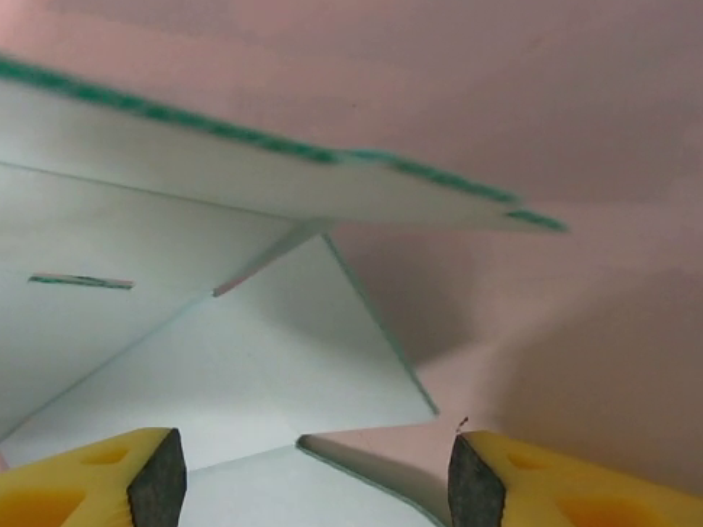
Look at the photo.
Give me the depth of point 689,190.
76 millimeters

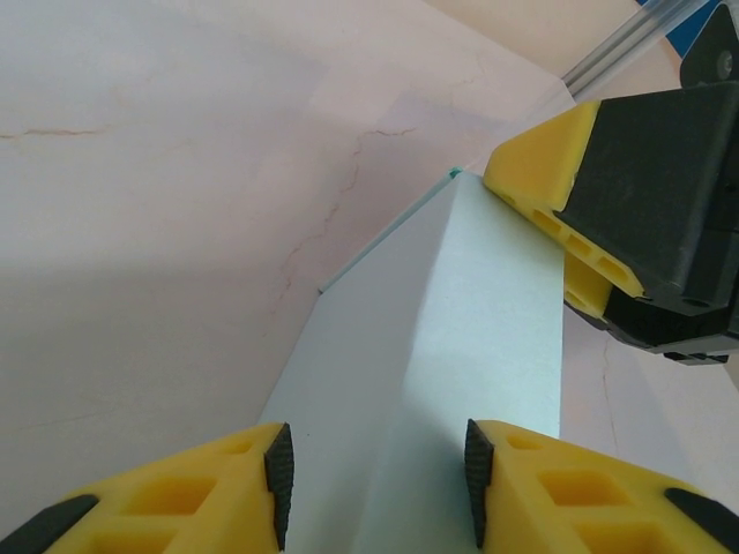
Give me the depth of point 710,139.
114 millimeters

